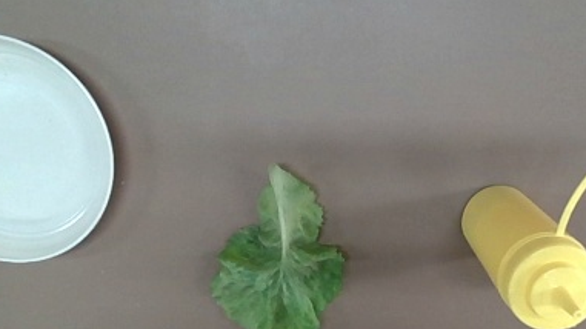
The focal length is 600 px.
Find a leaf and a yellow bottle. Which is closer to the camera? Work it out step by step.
Leaf: at (277, 282), depth: about 55.0 cm
Yellow bottle: at (546, 275), depth: about 37.6 cm
Depths: 37.6 < 55.0
Closer: yellow bottle
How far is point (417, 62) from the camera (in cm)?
50.0
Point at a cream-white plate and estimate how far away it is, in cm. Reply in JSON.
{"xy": [0, 151], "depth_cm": 53.2}
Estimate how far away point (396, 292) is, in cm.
56.9
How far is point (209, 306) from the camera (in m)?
0.580
